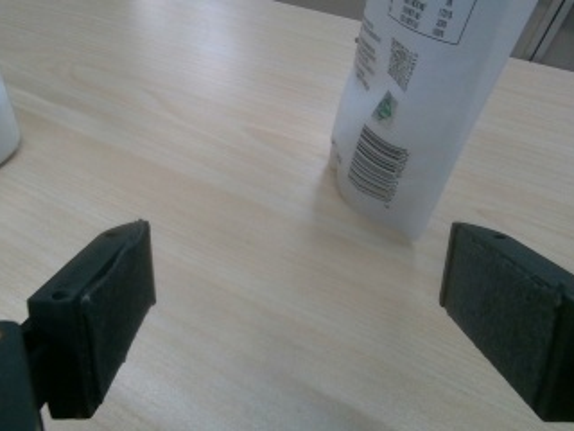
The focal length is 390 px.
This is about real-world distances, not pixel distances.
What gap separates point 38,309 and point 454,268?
0.088 meters

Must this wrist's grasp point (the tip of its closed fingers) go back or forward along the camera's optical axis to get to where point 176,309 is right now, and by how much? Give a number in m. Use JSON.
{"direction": "forward", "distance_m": 0.032}

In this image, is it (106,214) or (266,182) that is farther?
(266,182)

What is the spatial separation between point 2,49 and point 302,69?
0.811ft

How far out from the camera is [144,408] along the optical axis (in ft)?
0.384

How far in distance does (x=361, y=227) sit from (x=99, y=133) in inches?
6.35

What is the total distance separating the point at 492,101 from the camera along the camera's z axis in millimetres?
342

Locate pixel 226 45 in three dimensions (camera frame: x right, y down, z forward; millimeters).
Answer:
(-57, -159, 363)

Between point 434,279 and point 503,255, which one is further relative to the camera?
point 434,279

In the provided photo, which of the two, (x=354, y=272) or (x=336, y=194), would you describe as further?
(x=336, y=194)

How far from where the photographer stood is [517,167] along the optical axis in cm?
26.0

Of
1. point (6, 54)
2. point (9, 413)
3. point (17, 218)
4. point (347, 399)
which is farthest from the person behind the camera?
point (6, 54)

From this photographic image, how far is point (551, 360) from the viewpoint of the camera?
0.070 metres

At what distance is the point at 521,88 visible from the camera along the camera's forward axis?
1.228ft

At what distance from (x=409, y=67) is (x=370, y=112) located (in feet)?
0.094

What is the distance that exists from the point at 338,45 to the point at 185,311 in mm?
341

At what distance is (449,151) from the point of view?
0.162 metres

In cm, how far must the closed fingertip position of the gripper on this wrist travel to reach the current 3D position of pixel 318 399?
5.6

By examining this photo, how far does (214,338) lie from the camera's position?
0.454ft

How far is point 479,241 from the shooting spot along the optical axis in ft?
0.290

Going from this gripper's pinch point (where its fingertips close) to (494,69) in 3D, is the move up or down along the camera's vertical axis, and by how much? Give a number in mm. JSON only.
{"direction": "up", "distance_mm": 57}

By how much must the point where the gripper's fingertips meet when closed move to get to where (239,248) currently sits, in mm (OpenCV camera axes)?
(-23, 8, 60)

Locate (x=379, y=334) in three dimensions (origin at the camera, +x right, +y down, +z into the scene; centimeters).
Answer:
(3.5, 4.5, 15.0)

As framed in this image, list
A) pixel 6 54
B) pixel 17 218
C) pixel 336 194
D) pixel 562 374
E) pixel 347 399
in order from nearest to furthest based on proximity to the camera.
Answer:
pixel 562 374 → pixel 347 399 → pixel 17 218 → pixel 336 194 → pixel 6 54

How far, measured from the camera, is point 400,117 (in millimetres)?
162

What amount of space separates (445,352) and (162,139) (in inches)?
7.25

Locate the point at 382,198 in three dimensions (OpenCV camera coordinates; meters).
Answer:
(0.045, -0.008, 0.189)
